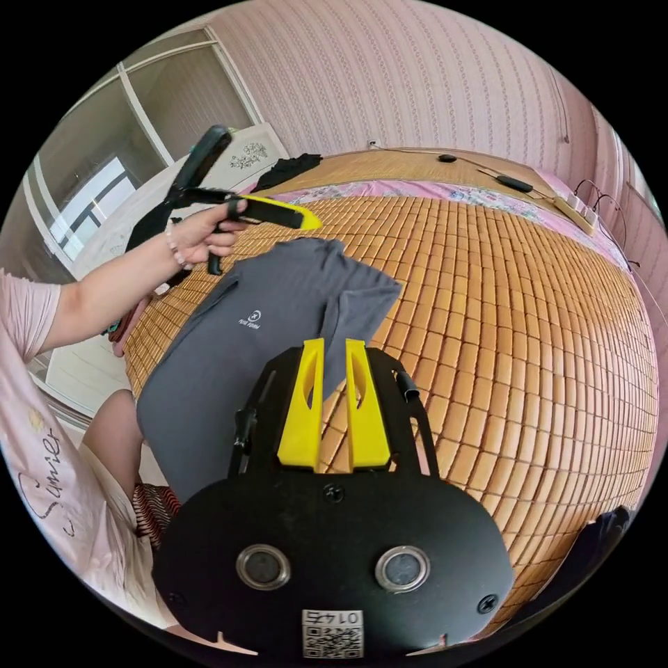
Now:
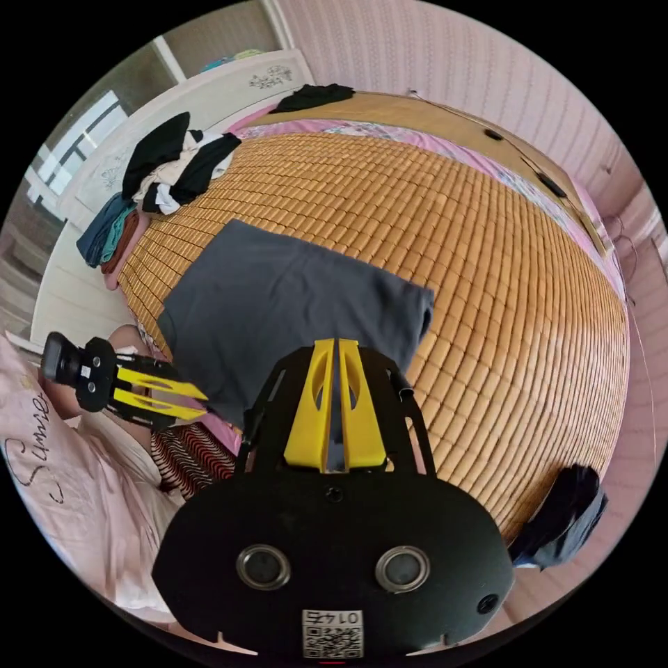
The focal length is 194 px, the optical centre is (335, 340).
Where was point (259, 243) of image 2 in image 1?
[213, 322]
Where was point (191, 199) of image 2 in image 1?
[180, 280]
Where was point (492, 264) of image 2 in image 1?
[442, 295]
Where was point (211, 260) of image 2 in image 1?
[181, 338]
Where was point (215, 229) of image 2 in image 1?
[189, 309]
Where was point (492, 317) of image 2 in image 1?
[443, 362]
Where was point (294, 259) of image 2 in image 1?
[234, 335]
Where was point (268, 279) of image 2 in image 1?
[214, 355]
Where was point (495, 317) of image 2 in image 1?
[447, 361]
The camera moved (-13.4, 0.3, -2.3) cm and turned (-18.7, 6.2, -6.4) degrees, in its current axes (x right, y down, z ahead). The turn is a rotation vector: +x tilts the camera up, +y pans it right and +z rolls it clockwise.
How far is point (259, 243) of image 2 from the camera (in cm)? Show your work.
Match in image 1: (213, 322)
Lens distortion: too large to triangulate
Depth ≈ 31.2 cm
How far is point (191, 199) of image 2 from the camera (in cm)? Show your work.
Match in image 1: (180, 280)
Lens distortion: too large to triangulate
Depth ≈ 41.3 cm
